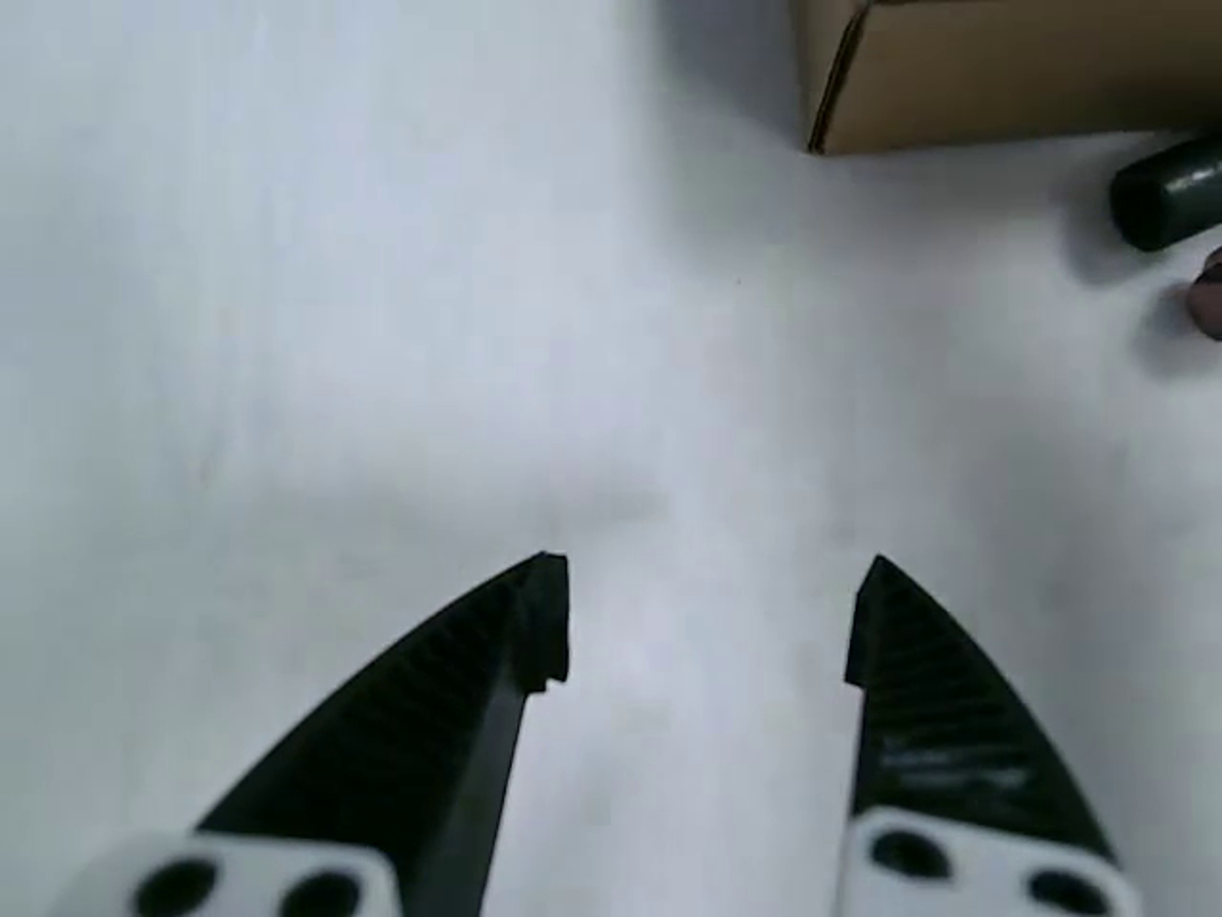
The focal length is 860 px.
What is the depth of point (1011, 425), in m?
0.18
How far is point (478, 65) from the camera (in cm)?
20.1
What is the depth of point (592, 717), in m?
0.17
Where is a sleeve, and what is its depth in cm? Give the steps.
Location: (1169, 191)
Opposite edges: (1156, 154), (1191, 235)
Size in pixels = √((1191 - 1156)² + (235 - 154)²) = 88 px
Actual size ≈ 1.7 cm
Distance from the camera = focal length · actual size / size in pixels = 860 · 1.7 / 88 = 16.6 cm
